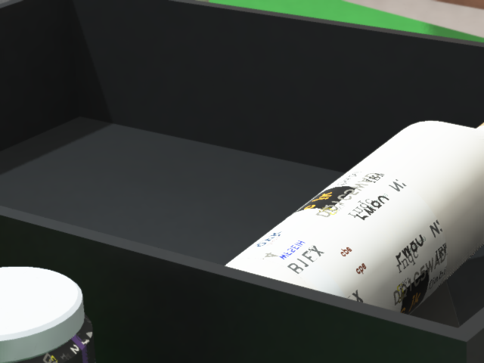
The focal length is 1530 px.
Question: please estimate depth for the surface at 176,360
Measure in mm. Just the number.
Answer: 781

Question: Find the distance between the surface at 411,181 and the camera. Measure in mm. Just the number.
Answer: 893

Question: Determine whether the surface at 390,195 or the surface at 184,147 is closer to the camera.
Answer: surface at 390,195

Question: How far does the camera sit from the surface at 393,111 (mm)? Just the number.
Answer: 1131

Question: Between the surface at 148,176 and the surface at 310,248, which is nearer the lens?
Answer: surface at 310,248

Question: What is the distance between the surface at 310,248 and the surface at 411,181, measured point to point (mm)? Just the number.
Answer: 97

